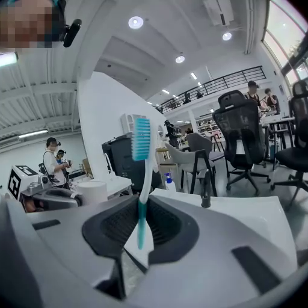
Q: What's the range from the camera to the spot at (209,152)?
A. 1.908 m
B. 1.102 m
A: B. 1.102 m
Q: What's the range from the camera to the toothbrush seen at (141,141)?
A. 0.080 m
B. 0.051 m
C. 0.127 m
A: A. 0.080 m
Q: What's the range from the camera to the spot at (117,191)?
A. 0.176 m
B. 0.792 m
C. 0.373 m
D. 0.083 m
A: B. 0.792 m
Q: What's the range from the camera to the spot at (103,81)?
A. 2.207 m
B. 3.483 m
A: A. 2.207 m
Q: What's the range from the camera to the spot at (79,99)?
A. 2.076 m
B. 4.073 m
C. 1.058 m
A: C. 1.058 m
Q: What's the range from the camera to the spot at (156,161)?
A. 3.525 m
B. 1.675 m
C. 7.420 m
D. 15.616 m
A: B. 1.675 m
